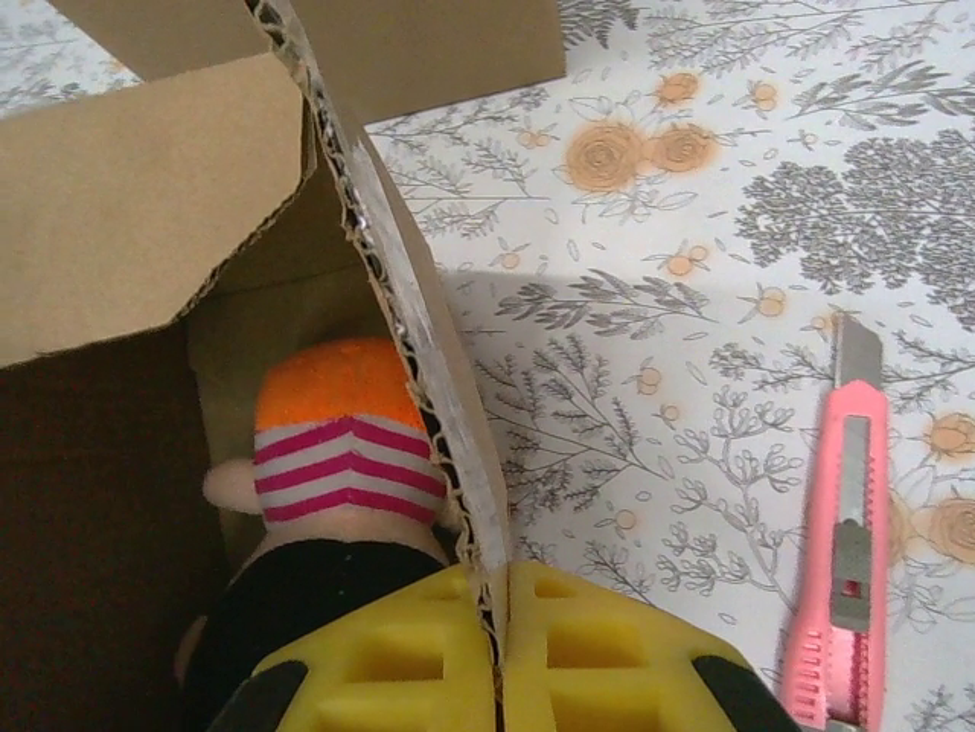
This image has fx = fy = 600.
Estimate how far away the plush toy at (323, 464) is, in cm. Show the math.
Real span ≈ 7.1 cm
Edges: (317, 347), (327, 537)
Span in the image = √((327 − 317)² + (537 − 347)²) = 190 px
Depth = focal length × real span ÷ span in the image = 600 × 7.1 ÷ 190 = 22.4 cm
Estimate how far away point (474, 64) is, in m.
0.33
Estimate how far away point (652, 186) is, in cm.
31.9
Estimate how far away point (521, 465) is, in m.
0.30
